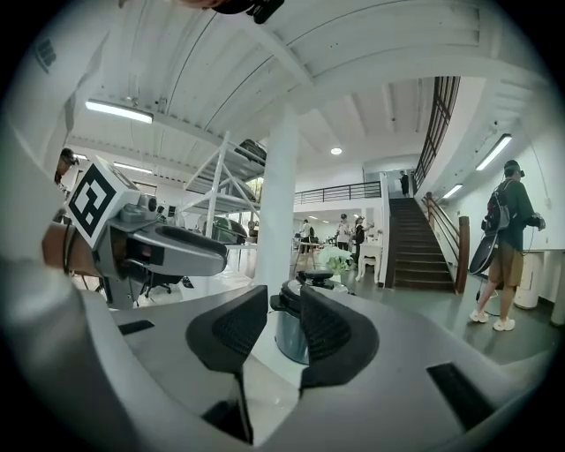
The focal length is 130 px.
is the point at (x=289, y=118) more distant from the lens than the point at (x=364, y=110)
nope
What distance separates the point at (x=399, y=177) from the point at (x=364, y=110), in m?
Going straight from the point at (x=399, y=177) to the point at (x=364, y=110) covers 3.87 m.
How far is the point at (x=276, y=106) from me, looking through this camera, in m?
Along the camera's viewing axis, the point at (x=276, y=106) is 1.39 m out.
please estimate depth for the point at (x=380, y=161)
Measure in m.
The depth of the point at (x=380, y=161) is 5.88 m.
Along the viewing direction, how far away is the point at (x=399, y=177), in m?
The depth at the point at (x=399, y=177) is 5.63 m.
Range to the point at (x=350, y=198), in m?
The z-distance from the camera to the point at (x=350, y=198) is 6.56 m.
